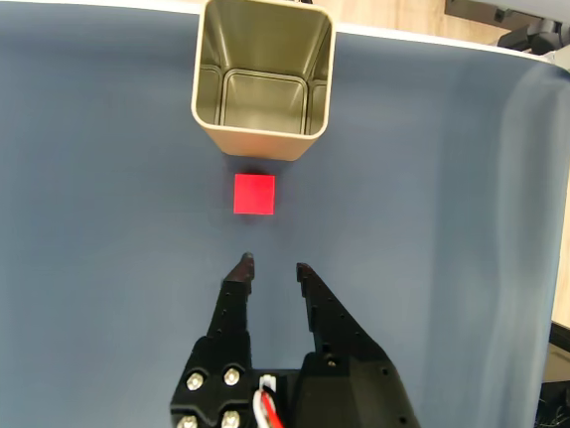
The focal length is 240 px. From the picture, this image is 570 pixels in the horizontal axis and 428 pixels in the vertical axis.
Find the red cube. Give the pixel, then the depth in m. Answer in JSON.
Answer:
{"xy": [254, 194], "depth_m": 0.196}

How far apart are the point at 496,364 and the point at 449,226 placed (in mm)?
146

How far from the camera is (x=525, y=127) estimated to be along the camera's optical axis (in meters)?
0.24

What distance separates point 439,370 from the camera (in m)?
0.24

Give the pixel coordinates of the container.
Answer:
(264, 74)

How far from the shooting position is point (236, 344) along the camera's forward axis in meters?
0.09

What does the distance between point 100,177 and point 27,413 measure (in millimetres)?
213

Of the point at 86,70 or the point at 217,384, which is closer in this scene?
the point at 217,384

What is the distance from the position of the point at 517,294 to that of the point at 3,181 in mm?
477

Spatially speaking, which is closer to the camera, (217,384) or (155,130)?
(217,384)

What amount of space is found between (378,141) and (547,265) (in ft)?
0.70

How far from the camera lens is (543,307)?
0.25 metres

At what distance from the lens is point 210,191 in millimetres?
211

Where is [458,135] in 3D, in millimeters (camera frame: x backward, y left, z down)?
(-234, -165, -75)

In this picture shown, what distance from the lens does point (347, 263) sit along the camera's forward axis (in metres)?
0.23

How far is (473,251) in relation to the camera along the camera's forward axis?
241 millimetres

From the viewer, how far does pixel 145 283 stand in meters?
0.21

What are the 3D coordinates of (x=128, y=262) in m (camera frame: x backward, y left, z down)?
(-0.207, 0.133, 0.042)
